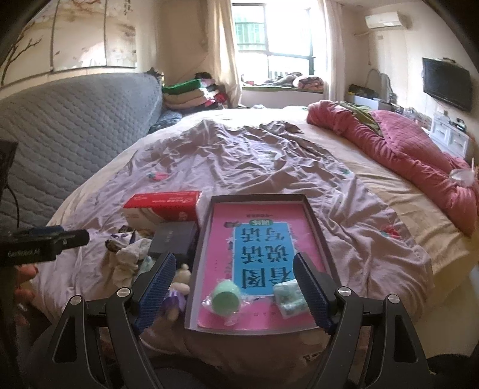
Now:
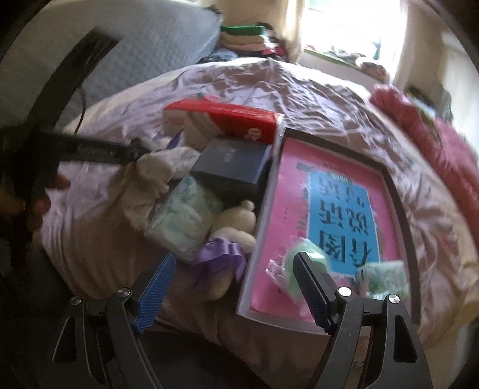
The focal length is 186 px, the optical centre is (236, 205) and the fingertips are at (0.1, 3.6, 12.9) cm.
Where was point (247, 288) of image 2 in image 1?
[192, 314]
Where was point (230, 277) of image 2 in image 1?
[176, 309]
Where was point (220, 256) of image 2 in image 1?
[167, 298]
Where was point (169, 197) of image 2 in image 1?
[139, 271]
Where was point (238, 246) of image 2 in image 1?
[178, 291]
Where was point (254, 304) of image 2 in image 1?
[199, 323]
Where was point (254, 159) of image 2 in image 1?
[185, 235]
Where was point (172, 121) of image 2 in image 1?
[131, 216]
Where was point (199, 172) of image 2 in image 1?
[153, 253]
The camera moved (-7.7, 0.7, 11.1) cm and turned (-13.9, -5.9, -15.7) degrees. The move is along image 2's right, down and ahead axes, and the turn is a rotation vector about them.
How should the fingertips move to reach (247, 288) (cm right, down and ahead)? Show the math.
In image 1: (192, 314)
Lens distortion: too large to triangulate
Estimated depth: about 14.1 cm
Right of the camera: about 0.9 cm
Down from the camera: about 6.8 cm
From the fingertips = (right, down, depth) - fingertips = (0.9, 6.8, 14.1) - (0.1, 3.6, 12.9) = (0.8, 3.2, 1.2) cm
Between the fingers? no
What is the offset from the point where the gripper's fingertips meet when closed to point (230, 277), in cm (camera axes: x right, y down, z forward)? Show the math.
In image 1: (176, 309)
Lens distortion: too large to triangulate
Estimated depth: about 12.4 cm
Right of the camera: about -0.4 cm
Down from the camera: about 5.1 cm
From the fingertips = (right, down, depth) - fingertips = (-0.4, 5.1, 12.4) - (0.1, 3.6, 12.9) = (-0.5, 1.5, -0.5) cm
Between the fingers? maybe
